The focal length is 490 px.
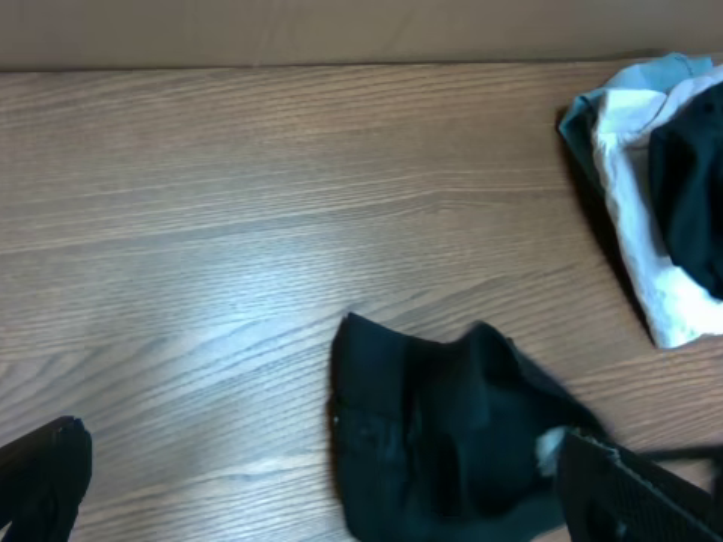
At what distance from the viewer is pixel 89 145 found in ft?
1.39

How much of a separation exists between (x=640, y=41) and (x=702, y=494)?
0.73 metres

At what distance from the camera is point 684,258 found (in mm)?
519

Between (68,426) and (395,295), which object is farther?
(395,295)

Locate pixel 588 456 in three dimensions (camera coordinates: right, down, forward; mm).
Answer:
(39, 33, 88)

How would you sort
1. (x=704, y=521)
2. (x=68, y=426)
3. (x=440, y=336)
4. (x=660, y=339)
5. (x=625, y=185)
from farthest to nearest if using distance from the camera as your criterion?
(x=660, y=339) > (x=625, y=185) > (x=440, y=336) > (x=68, y=426) > (x=704, y=521)

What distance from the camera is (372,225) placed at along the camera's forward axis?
0.50 m

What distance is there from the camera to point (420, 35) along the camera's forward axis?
50.8 cm

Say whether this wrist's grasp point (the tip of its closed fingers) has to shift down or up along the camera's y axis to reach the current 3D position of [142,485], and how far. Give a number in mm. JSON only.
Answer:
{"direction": "down", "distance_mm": 140}

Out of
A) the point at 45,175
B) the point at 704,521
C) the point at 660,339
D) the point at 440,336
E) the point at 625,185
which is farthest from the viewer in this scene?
the point at 660,339

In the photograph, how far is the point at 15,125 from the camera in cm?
40.4

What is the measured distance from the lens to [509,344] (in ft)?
1.69

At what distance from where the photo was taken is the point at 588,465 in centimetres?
8.8

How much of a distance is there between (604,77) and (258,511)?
661 mm

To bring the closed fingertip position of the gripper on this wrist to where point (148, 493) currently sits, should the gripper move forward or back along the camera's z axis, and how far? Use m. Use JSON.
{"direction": "forward", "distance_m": 0.288}

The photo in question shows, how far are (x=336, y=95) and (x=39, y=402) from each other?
399mm

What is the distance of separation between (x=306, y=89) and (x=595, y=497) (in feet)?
1.61

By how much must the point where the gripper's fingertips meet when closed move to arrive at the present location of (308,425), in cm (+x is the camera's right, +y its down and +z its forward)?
(-4.1, 10.5, 34.3)

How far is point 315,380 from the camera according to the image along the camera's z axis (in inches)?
17.66

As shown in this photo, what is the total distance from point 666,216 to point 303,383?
40.3cm

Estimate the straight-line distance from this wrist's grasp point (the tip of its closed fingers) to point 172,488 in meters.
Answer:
0.36

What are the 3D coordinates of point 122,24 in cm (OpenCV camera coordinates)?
(-19.7, -20.3, 38.7)

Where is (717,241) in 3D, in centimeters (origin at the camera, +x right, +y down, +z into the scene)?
(35.5, -2.9, 51.2)

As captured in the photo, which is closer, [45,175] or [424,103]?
[45,175]

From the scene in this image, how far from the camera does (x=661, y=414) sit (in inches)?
22.65

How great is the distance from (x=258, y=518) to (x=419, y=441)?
156mm
